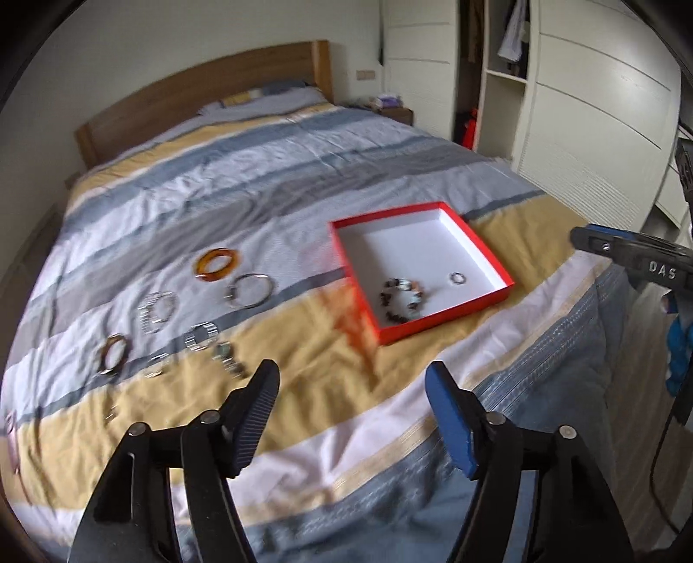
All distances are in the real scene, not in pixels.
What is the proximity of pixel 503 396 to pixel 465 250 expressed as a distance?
25.5cm

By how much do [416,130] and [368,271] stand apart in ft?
2.63

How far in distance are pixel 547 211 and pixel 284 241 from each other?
1.907ft

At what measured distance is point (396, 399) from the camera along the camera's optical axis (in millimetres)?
261

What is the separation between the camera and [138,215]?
576mm

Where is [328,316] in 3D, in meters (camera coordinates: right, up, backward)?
(-0.029, -0.027, -0.328)

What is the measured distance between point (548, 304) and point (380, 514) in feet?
1.17

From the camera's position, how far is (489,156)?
1.46 meters

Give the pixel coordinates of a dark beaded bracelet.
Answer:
(401, 301)

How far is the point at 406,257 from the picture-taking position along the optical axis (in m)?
0.40

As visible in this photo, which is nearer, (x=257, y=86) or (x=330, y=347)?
(x=330, y=347)

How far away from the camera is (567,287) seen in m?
0.34

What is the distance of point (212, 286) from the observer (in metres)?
0.37

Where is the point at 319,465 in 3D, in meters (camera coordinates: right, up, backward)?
(-0.031, -0.163, -0.217)

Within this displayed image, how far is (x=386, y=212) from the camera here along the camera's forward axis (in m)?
0.42

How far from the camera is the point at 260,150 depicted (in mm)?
792

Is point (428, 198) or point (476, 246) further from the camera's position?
point (428, 198)

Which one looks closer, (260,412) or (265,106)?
(260,412)
